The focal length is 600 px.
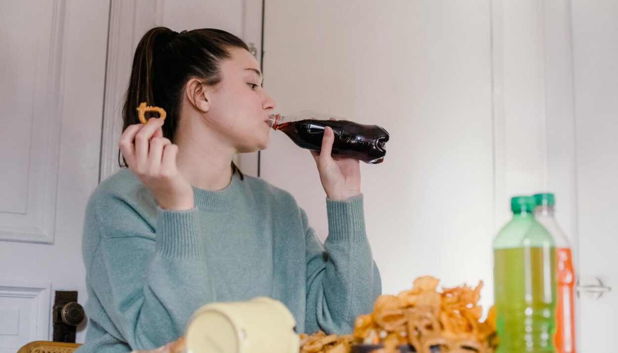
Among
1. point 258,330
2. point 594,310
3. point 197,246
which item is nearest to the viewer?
point 258,330

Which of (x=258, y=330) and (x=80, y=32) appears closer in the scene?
(x=258, y=330)

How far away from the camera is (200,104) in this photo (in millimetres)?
1334

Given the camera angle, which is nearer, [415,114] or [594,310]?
[594,310]

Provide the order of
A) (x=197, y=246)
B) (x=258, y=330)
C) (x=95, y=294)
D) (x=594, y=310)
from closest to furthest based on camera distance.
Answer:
1. (x=258, y=330)
2. (x=197, y=246)
3. (x=95, y=294)
4. (x=594, y=310)

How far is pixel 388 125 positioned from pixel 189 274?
1.05 metres

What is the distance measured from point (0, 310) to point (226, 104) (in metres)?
0.82

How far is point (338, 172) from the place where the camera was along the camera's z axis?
128cm

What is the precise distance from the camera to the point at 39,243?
5.32 feet

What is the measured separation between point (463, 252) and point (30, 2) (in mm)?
1401

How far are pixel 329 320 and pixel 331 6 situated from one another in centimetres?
111

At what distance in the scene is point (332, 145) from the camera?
1.31 m

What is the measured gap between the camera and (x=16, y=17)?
5.42ft

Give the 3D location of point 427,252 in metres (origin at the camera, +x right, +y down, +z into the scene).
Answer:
(0.35, 0.22, 1.77)

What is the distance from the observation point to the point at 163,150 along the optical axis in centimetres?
94

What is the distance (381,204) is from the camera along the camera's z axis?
6.07 ft

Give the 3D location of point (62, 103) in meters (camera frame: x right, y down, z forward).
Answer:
(-0.69, -0.20, 1.68)

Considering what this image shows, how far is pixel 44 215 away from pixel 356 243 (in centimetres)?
91

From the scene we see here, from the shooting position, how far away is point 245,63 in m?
1.38

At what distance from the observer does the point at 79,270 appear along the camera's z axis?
5.49ft

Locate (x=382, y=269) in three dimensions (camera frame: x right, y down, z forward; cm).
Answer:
(22, 28, 182)

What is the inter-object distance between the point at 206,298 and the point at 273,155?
1051 millimetres

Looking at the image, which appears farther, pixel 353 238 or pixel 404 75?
pixel 404 75
